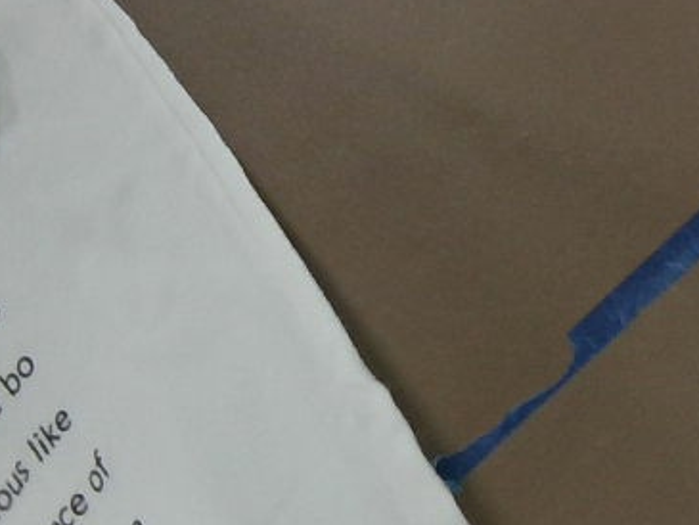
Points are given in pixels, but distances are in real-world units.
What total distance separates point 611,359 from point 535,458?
1.42 inches

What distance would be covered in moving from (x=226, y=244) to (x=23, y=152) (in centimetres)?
7.8

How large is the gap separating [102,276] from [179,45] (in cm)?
7.8

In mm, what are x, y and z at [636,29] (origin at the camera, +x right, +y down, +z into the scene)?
(84, -68, 253)

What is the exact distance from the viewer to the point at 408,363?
26.3 centimetres

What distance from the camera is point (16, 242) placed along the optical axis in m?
0.289

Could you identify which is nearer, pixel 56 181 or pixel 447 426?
pixel 447 426

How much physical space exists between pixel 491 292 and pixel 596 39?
81mm

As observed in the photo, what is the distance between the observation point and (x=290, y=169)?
10.88 inches

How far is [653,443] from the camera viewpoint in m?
0.245

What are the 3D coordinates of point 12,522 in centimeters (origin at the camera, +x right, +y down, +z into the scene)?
(-10.3, 7.9, 28.0)

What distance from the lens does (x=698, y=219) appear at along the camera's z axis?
0.245m

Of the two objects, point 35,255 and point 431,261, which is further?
point 35,255

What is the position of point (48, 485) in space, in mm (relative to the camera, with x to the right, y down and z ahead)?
(-91, 68, 278)

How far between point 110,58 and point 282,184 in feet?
0.227

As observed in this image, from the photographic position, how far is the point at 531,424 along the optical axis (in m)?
0.253

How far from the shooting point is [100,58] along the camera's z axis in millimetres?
287

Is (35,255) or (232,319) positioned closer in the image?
(232,319)

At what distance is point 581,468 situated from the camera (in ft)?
0.818

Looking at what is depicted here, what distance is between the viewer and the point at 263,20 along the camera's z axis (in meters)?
0.282
